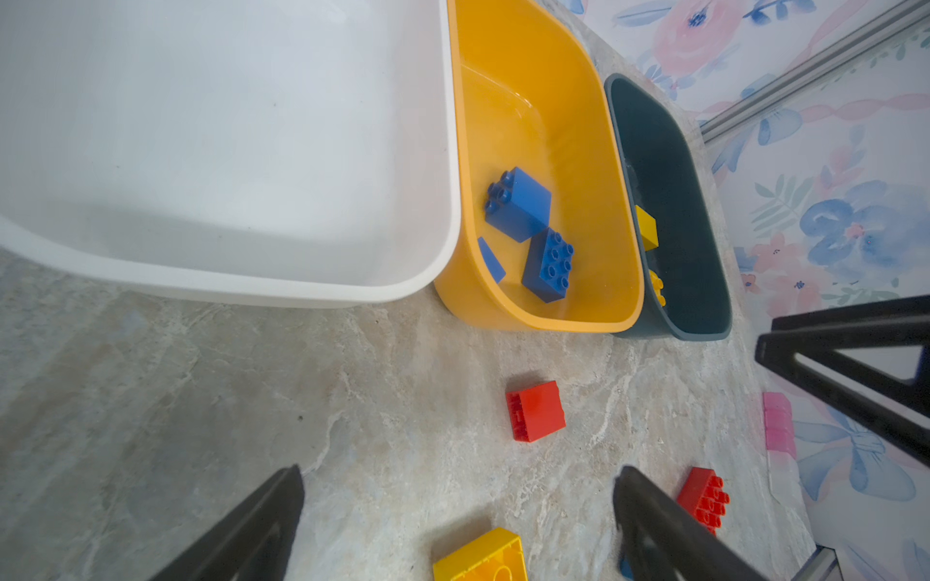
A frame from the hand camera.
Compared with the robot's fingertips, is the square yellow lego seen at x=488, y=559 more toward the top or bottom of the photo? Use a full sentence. The square yellow lego seen at x=488, y=559 is closer to the bottom edge than the robot's fingertips.
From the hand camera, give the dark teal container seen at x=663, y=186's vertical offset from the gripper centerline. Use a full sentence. For the arm to point straight at the dark teal container seen at x=663, y=186, its up/down shift in the gripper's own frame is 1.0 in up.
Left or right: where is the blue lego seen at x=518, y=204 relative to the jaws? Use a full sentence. In this image, the blue lego seen at x=518, y=204 sits on the gripper's right.
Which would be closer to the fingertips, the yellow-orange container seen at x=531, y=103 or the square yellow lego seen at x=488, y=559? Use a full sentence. From the fingertips, the nearer of the yellow-orange container seen at x=531, y=103 and the square yellow lego seen at x=488, y=559 is the square yellow lego.
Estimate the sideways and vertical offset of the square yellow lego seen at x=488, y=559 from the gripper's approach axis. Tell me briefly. Shift 0.7 in to the right and 4.3 in down.
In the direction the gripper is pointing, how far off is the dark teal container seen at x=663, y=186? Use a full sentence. Depth-wise, along the approach, the dark teal container seen at x=663, y=186 lies in front of the fingers by 13.4 in.
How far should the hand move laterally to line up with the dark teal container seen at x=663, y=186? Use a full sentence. The side-to-side move that centers the gripper on the dark teal container seen at x=663, y=186 is 9.9 in to the right.
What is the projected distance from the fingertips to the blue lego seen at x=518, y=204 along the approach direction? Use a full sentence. The approach depth from the fingertips to the blue lego seen at x=518, y=204 is about 7.0 in.
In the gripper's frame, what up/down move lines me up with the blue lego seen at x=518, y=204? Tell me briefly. The gripper should go 1.5 in up.
